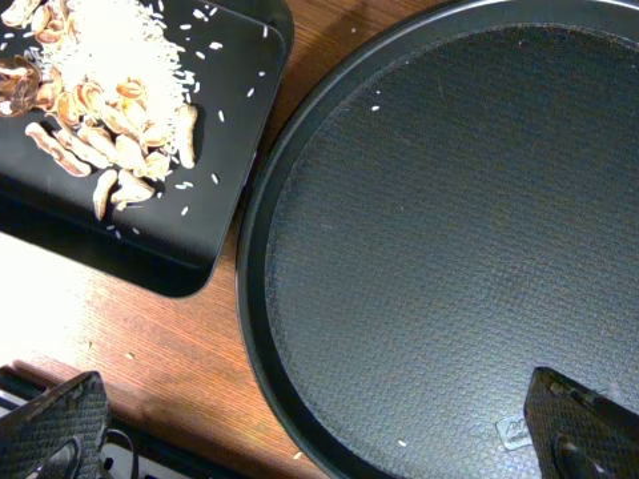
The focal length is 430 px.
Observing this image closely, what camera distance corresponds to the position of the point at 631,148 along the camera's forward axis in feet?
0.886

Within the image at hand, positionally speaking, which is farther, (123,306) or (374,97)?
(123,306)

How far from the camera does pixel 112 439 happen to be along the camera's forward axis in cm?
30.4

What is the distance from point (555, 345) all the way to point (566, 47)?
19.5 cm

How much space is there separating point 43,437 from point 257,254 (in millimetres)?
216

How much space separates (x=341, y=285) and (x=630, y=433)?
0.775ft

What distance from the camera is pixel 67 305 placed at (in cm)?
31.7

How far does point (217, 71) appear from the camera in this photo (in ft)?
0.914

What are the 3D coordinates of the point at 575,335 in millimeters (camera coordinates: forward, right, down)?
(295, 176, 67)

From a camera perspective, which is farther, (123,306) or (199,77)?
(123,306)

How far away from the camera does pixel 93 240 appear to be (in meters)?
0.300

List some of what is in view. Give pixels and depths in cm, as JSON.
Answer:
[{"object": "flat black tray", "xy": [201, 200], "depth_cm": 29.6}]

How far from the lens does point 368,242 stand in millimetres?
293

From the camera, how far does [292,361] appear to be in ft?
1.022

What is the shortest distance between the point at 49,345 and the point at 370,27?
32.1 centimetres

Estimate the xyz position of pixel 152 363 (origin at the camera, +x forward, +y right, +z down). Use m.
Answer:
(0.322, -0.125, 0.093)

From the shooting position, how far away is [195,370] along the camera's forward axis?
320mm
